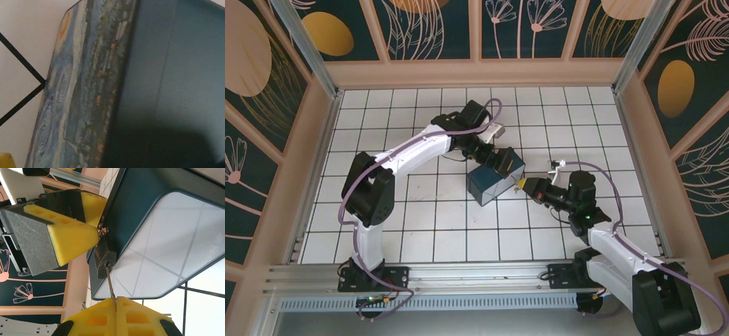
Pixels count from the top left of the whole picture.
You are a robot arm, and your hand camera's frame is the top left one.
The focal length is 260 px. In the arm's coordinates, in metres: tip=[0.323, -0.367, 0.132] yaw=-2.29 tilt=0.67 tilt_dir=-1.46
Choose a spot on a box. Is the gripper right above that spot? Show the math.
Box: at (193, 64)
Spot straight below the gripper: (143, 166)
Error right in the picture ≈ 0.018 m
Error up in the picture ≈ 0.037 m
Picture right, in the arm's axes = (cos(yaw), sin(yaw)) = (cos(-2.29), sin(-2.29)) = (-0.659, -0.752)
Picture up, in the arm's axes = (-sin(yaw), cos(yaw)) = (0.752, -0.659)
Move = error right × picture right + error up × picture up = 0.018 × (-0.659, -0.752) + 0.037 × (0.752, -0.659) = (0.016, -0.038) m
Target = tip + move = (0.323, -0.367) + (0.016, -0.038) = (0.339, -0.405) m
Length of the move = √(0.016² + (-0.038)²) = 0.041 m
Lined up (within 0.02 m)? 0.041 ≥ 0.02, so no
